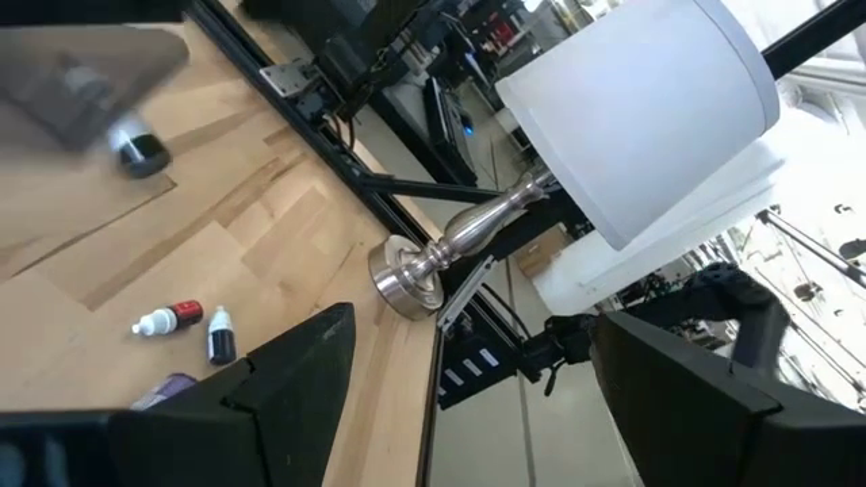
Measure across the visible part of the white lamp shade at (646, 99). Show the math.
Real size ≈ 19.8 cm
Edge pixels: (592, 24), (704, 178)
Apparent size = √((704 − 592)² + (178 − 24)²) = 190 px
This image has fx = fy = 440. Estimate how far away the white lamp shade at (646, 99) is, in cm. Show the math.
Depth = focal length × real size / apparent size = 440 × 19.8 / 190 = 45.9 cm
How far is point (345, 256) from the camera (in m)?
0.580
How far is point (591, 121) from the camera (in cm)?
42.7
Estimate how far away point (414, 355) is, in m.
0.581
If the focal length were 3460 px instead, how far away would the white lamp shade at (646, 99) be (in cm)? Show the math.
Depth = focal length × real size / apparent size = 3460 × 19.8 / 190 = 360.6 cm
